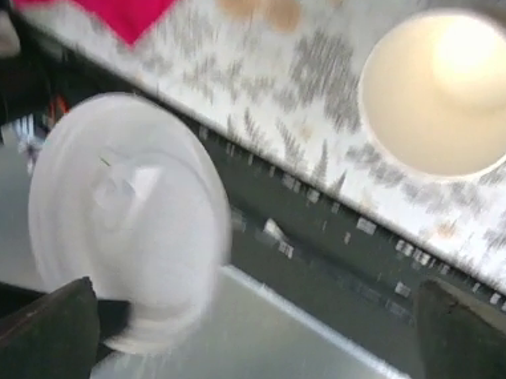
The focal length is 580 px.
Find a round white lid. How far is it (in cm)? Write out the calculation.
Position in the image: (129, 205)
Opposite edges: (44, 143), (213, 294)
Apparent size = √((213 − 44)² + (294 − 143)²) = 227 px
Physical size ≈ 8.5 cm
Distance = focal length × physical size / apparent size = 580 × 8.5 / 227 = 21.7 cm
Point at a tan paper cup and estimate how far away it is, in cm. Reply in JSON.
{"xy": [445, 89], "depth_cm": 37.7}
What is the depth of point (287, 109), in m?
0.449
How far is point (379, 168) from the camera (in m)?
0.428
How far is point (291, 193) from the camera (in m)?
0.481
